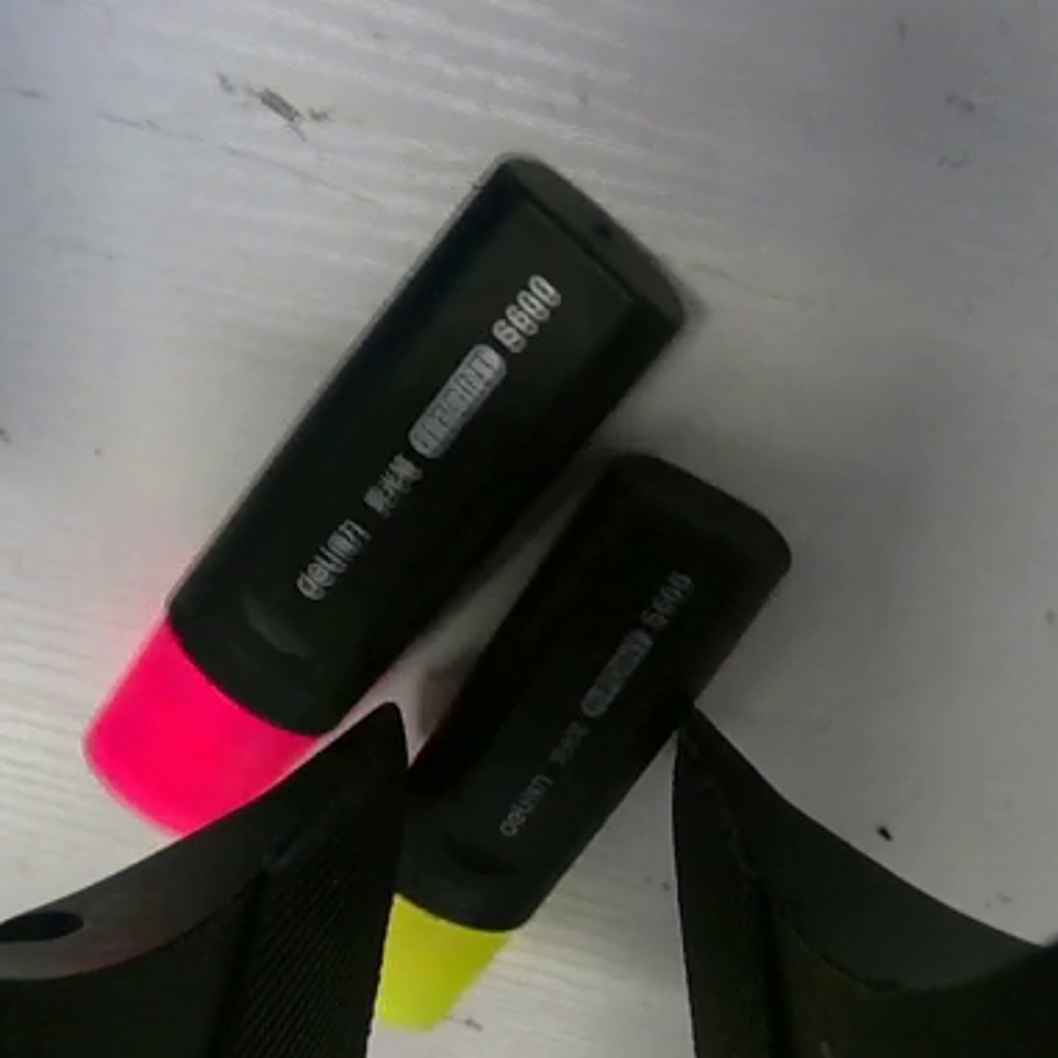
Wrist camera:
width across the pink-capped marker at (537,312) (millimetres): 25
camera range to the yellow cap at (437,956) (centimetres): 15
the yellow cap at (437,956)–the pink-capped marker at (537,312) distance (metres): 0.09
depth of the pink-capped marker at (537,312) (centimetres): 11
